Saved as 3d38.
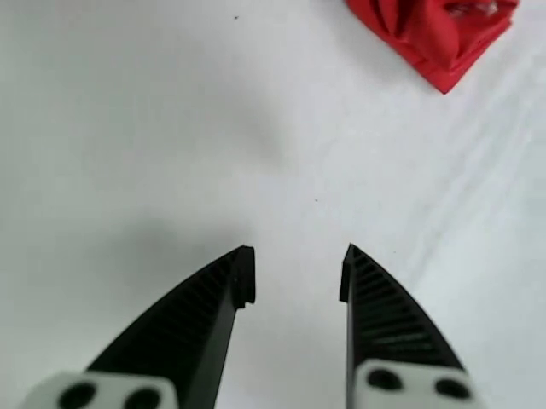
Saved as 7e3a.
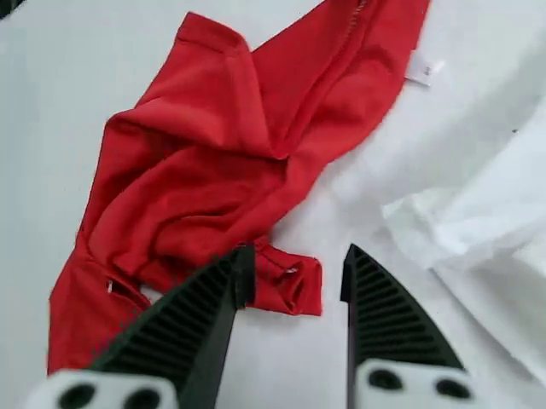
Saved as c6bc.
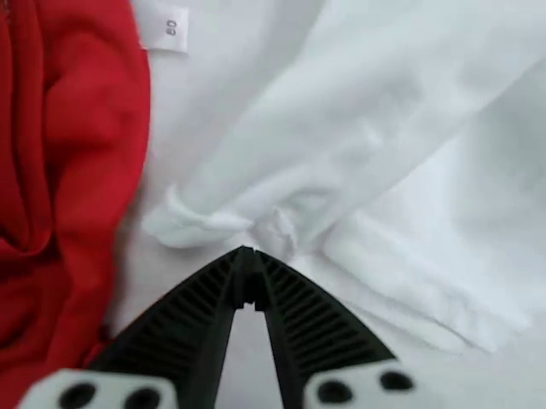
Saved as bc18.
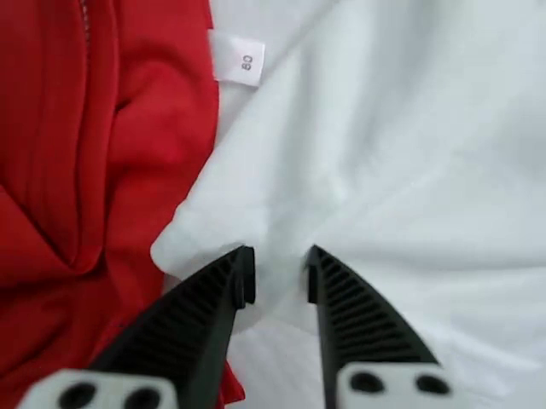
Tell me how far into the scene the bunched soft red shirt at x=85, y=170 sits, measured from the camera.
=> 12.7 centimeters.
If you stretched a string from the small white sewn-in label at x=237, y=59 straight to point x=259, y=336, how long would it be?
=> 11.1 centimeters.
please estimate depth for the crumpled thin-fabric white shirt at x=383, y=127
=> 13.0 centimeters.
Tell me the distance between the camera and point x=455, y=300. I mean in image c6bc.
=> 15.3 centimeters.
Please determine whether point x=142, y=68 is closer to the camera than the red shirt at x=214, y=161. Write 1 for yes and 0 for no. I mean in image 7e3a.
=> 0
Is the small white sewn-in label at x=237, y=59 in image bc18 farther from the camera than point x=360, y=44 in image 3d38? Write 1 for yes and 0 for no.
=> 0
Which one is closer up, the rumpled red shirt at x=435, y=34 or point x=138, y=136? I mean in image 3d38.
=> The rumpled red shirt at x=435, y=34.
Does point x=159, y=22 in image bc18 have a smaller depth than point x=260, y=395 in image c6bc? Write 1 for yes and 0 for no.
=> 1
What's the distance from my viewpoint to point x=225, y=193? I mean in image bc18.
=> 13.6 centimeters.
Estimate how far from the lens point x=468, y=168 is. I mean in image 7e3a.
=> 18.6 centimeters.
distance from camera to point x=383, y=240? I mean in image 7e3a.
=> 20.0 centimeters.
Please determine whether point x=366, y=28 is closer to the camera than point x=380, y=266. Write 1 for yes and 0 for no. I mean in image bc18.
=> 1
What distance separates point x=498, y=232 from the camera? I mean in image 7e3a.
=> 17.6 centimeters.
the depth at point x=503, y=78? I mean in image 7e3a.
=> 18.3 centimeters.
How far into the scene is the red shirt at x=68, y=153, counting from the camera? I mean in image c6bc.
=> 13.7 centimeters.
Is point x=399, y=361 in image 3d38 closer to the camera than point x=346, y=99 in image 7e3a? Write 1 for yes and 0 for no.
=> 1
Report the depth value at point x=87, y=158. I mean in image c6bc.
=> 13.9 centimeters.
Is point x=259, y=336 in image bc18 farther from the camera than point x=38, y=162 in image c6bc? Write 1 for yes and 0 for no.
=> 1
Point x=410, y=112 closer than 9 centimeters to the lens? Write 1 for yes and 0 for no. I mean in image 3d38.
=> 0
